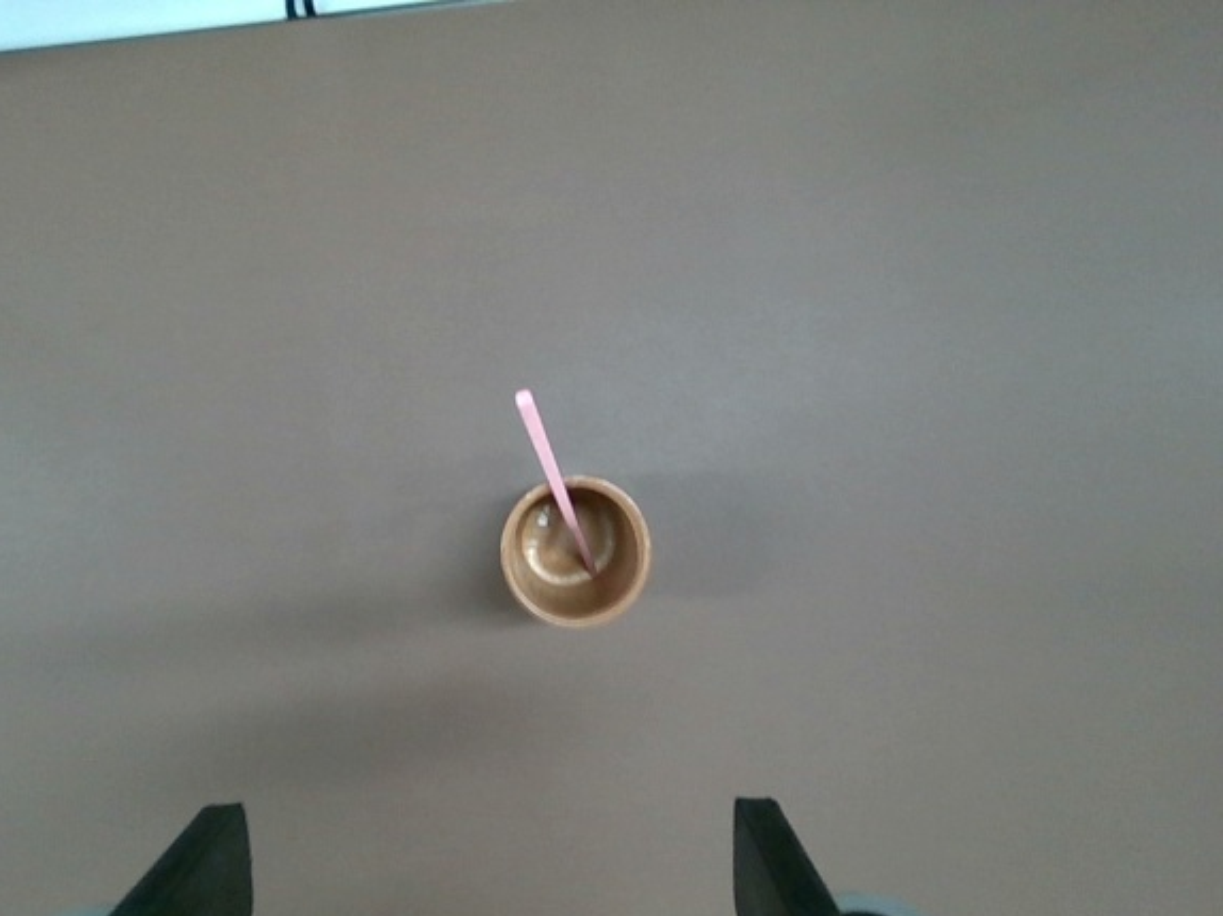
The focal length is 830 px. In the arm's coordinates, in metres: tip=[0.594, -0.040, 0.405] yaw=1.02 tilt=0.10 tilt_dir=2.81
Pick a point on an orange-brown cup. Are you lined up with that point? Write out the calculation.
Orange-brown cup: at (557, 563)
Where the gripper would land: (533, 612)
Gap right in the image ≈ 0.013 m
Gap up in the image ≈ 0.019 m
Image right, in the arm's axes = (cos(yaw), sin(yaw)) = (cos(1.02), sin(1.02)) = (0.523, 0.852)
Image up, in the arm's axes = (-sin(yaw), cos(yaw)) = (-0.852, 0.523)
Move = gap right × image right + gap up × image up = 0.013 × (0.523, 0.852) + 0.019 × (-0.852, 0.523) = (-0.009, 0.021) m
New position = tip + move = (0.594, -0.040) + (-0.009, 0.021) = (0.585, -0.019) m
Distance to move = √((-0.009)² + 0.021²) = 0.023 m
Lined up (within 0.02 m)? 0.023 ≥ 0.02, so no
